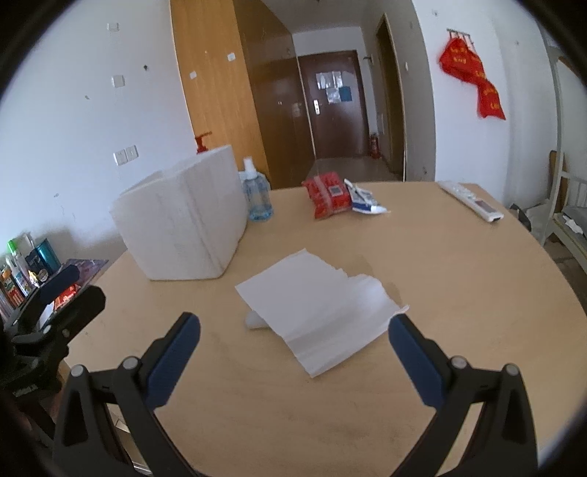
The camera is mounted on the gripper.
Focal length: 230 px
Question: Of the blue-white sachet located at column 363, row 200 and the spot at column 340, row 274, which has the smaller depth?
Answer: the spot at column 340, row 274

Question: Of the blue spray bottle located at column 257, row 194 and the spot at column 399, row 240, which has the smaller depth?
Answer: the spot at column 399, row 240

Question: Of the spot at column 148, row 172 and the remote control located at column 471, row 200, which has the smaller depth?
Answer: the remote control located at column 471, row 200

Question: Of the spot at column 434, row 208 and the spot at column 203, row 103, which has the smaller depth?
Answer: the spot at column 434, row 208

Question: What depth would a depth sensor at the camera report for the red snack pack located at column 327, row 196 (cm)? Round it. Say it as you would aloud.
Answer: forty centimetres

